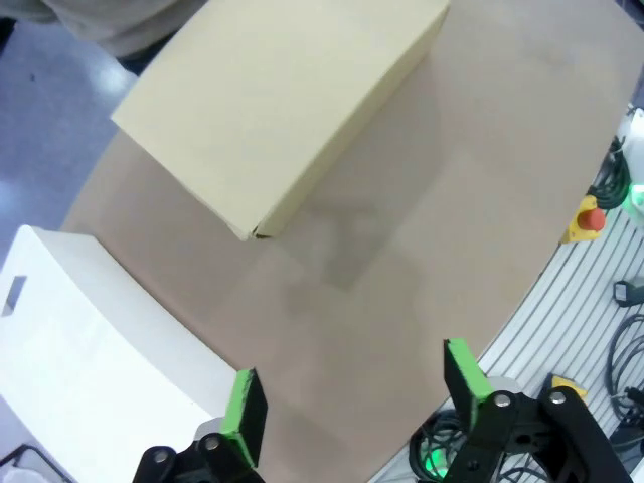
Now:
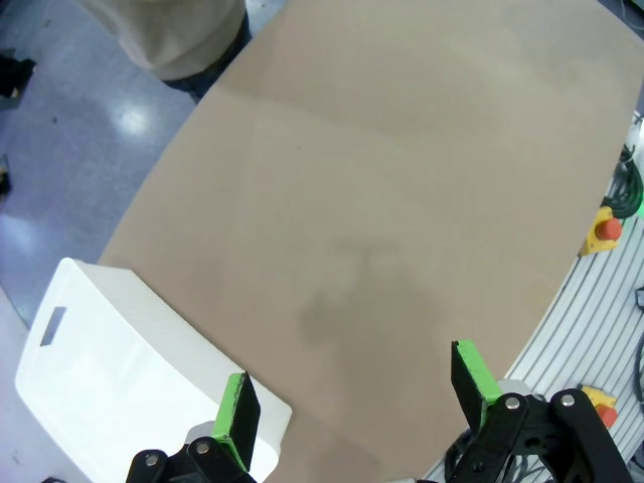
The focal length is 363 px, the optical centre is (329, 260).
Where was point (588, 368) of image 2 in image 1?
[560, 358]
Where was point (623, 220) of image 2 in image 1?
[607, 211]
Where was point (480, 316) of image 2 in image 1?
[452, 299]
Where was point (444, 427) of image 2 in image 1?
[409, 410]
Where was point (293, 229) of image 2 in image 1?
hidden
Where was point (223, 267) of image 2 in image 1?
[187, 235]
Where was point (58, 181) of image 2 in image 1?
[33, 140]
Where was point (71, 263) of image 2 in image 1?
[30, 230]
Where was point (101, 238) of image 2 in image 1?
[73, 198]
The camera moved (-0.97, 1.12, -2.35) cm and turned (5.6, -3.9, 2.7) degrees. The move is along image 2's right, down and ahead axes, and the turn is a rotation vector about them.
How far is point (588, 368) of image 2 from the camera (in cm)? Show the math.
In image 1: (560, 358)
Lens distortion: too large to triangulate
Depth by eye ~ 53.3 cm
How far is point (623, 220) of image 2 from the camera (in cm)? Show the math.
In image 1: (607, 211)
Lens distortion: too large to triangulate
Depth by eye ~ 53.7 cm
